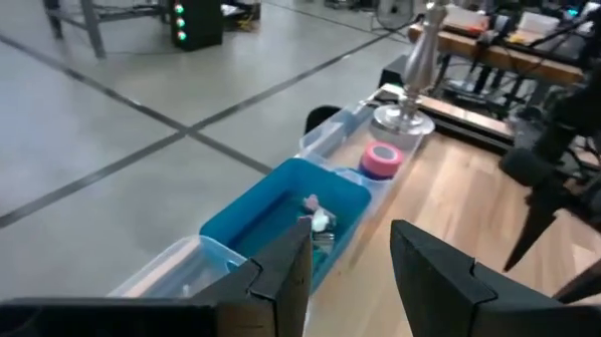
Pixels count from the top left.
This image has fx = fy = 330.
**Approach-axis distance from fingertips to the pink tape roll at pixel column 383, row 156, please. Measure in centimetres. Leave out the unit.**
41.3

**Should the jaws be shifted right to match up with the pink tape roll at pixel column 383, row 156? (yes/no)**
yes

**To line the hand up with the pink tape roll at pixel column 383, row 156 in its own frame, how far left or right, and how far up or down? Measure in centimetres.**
right 8.4, down 8.3

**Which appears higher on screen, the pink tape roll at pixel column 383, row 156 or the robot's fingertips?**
the pink tape roll at pixel column 383, row 156

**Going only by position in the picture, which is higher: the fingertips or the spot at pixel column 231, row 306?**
the fingertips

